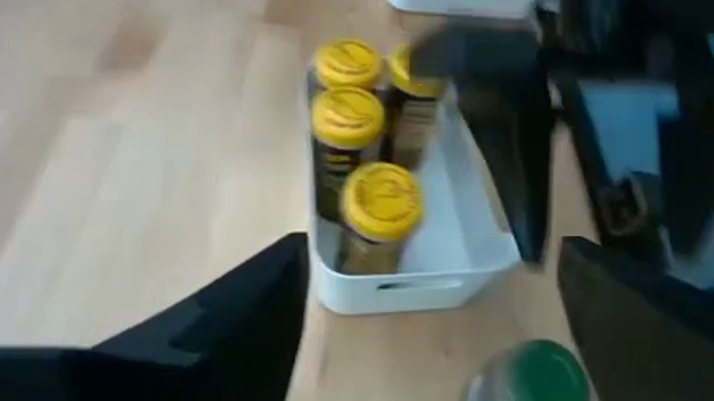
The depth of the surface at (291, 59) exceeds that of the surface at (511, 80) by 13.5 inches.
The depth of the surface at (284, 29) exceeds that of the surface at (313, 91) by 5.8 inches.
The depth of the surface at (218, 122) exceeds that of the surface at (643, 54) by 10.8 inches.
